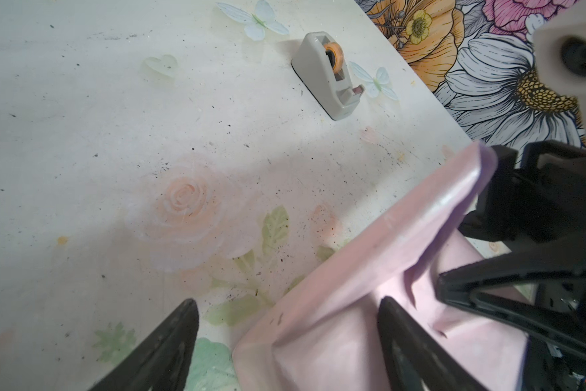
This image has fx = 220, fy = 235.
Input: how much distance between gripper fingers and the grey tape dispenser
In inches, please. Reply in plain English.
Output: roughly 11.9 in
